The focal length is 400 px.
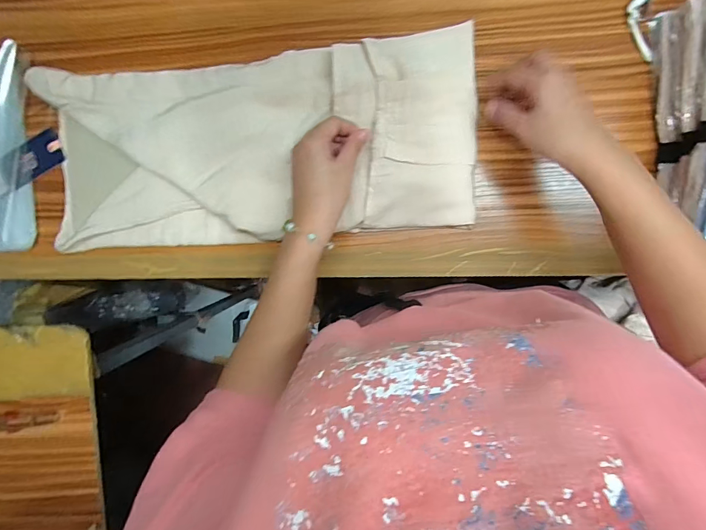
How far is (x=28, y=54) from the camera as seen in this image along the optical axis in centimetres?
47.6

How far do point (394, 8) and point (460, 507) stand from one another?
0.504 metres

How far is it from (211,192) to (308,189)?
14.0 cm

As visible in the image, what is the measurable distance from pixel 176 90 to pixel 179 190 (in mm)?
115

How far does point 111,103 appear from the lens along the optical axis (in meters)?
0.469

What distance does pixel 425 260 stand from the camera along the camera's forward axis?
468mm

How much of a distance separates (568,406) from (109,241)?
20.15 inches

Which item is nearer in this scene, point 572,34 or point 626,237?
point 626,237

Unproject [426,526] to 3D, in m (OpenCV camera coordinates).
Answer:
(0.030, 0.108, 0.164)

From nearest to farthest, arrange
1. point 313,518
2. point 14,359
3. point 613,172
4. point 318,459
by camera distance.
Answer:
point 313,518 → point 318,459 → point 613,172 → point 14,359

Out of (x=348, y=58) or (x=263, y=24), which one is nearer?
(x=348, y=58)

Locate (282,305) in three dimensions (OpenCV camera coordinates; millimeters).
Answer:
(-64, 37, 356)

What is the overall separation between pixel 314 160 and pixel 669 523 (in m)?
0.339

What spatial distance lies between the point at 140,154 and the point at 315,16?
10.37 inches

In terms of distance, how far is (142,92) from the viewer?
46.2 cm

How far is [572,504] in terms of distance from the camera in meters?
0.161

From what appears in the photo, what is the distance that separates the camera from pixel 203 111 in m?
0.450

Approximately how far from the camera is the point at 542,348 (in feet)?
0.729

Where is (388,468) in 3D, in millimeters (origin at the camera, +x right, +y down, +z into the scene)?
(16, 94, 183)

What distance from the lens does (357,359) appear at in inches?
9.62

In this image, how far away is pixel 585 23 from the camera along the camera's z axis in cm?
43.7

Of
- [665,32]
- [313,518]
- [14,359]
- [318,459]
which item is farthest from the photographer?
[14,359]
